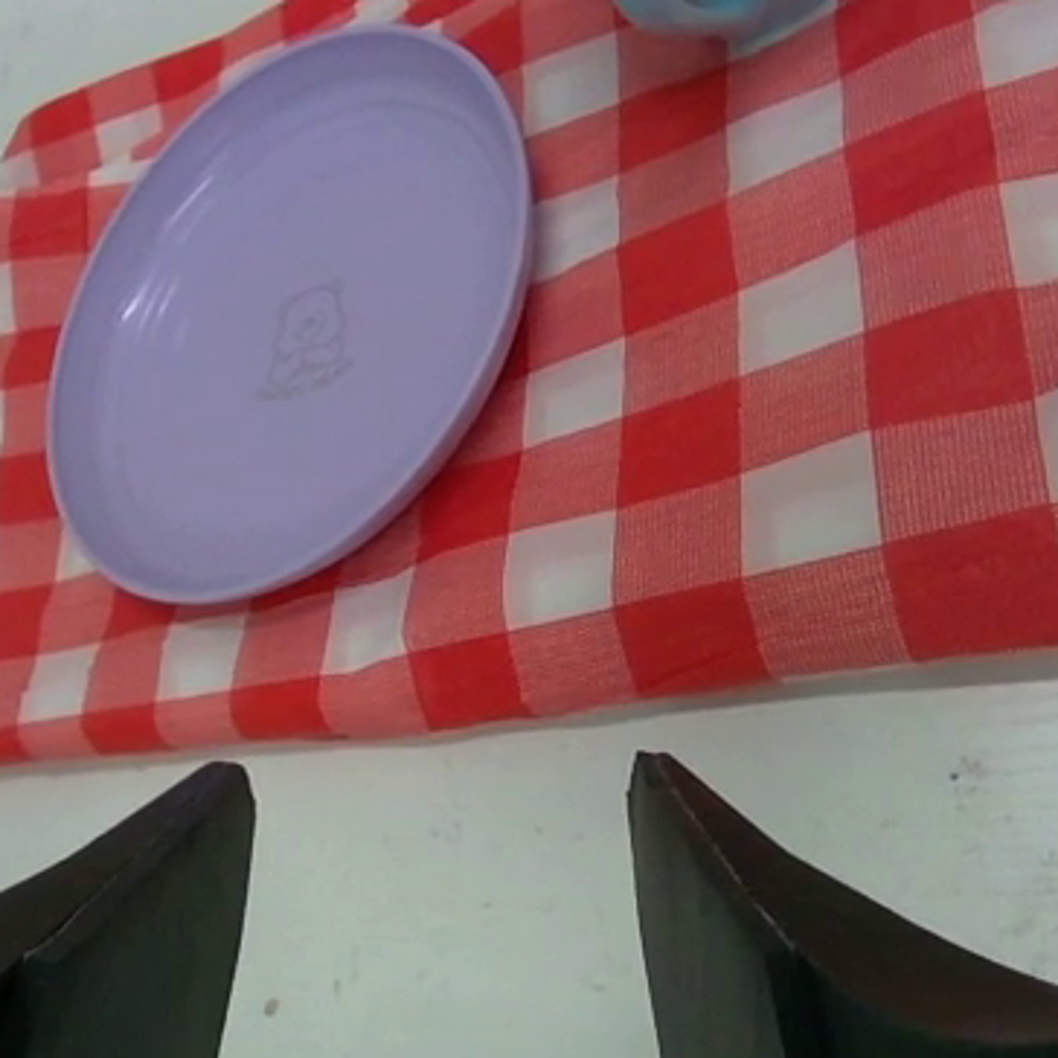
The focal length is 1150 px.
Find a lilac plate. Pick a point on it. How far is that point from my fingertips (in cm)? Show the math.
Where the fingertips would meet: pixel (439, 784), depth ≈ 14.9 cm
Lilac plate: pixel (295, 315), depth ≈ 38.4 cm
Forward = object depth − fingertip depth = 38.4 − 14.9 = 23.5 cm
Right of the fingertips ≈ -5.7 cm
Down from the fingertips ≈ -12.6 cm
Distance = √(forward² + right² + down²) = √(23.5² + (-5.7)² + (-12.6)²) = 27.3 cm
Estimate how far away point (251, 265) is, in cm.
40.0
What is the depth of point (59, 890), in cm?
10.0
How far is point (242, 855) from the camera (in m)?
0.144
